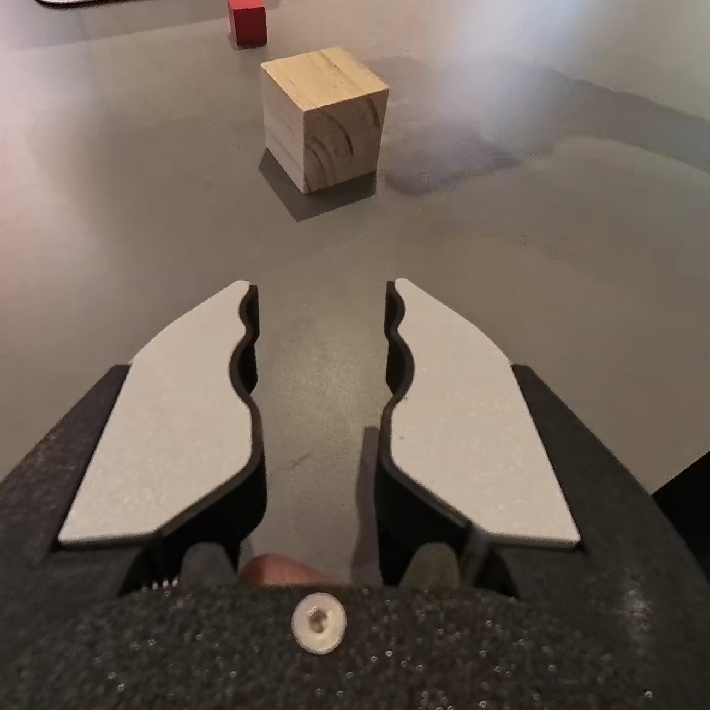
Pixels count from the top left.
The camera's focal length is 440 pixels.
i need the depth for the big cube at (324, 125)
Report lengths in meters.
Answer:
0.211 m
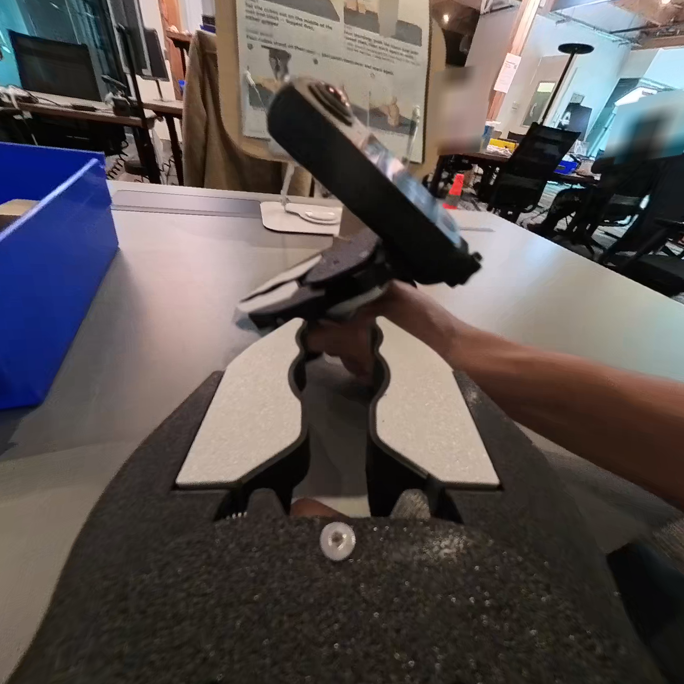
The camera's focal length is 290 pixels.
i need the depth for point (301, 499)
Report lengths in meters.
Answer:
0.169 m
